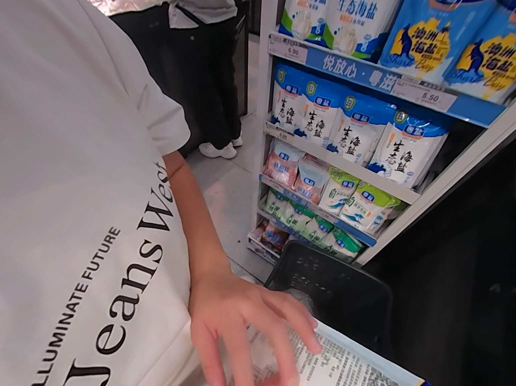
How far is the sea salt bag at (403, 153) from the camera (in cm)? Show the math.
Opposite edges: (427, 110), (392, 180)
Actual size ≈ 19.4 cm
Apparent size = sqrt((427 - 392)^2 + (180 - 110)^2) = 78 px
Focal length ≈ 230 px
Distance from the camera = focal length * actual size / apparent size = 230 * 19.4 / 78 = 57.2 cm
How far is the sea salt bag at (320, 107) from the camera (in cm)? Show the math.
Opposite edges: (329, 80), (307, 139)
Actual size ≈ 16.9 cm
Apparent size = sqrt((329 - 307)^2 + (139 - 80)^2) = 63 px
Distance from the camera = focal length * actual size / apparent size = 230 * 16.9 / 63 = 61.7 cm
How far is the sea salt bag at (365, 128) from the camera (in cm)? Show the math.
Opposite edges: (373, 97), (347, 160)
Actual size ≈ 17.3 cm
Apparent size = sqrt((373 - 347)^2 + (160 - 97)^2) = 68 px
Distance from the camera = focal length * actual size / apparent size = 230 * 17.3 / 68 = 58.5 cm
